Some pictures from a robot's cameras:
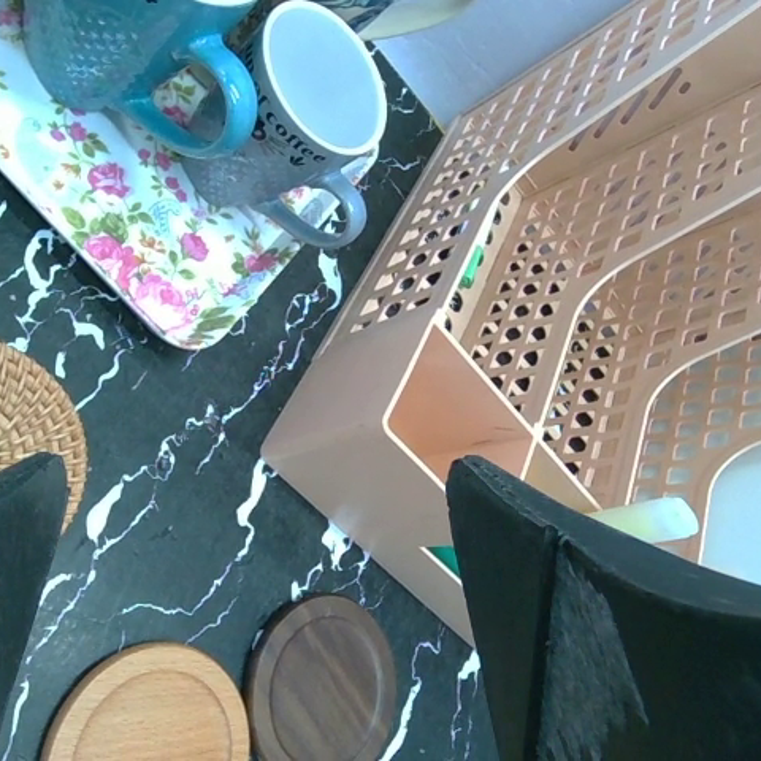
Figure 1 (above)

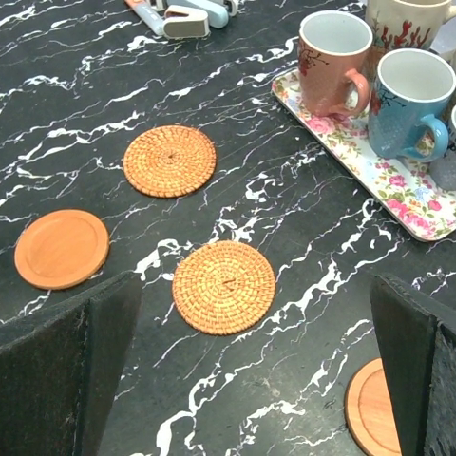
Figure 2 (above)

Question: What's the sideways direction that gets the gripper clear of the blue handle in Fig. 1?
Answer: Right

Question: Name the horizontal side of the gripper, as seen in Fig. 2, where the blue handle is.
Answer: Right

